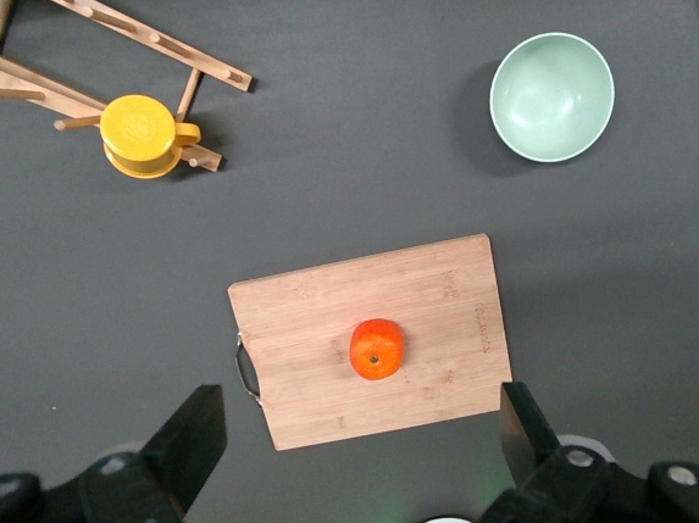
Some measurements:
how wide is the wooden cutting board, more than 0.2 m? yes
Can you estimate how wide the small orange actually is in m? 0.064 m
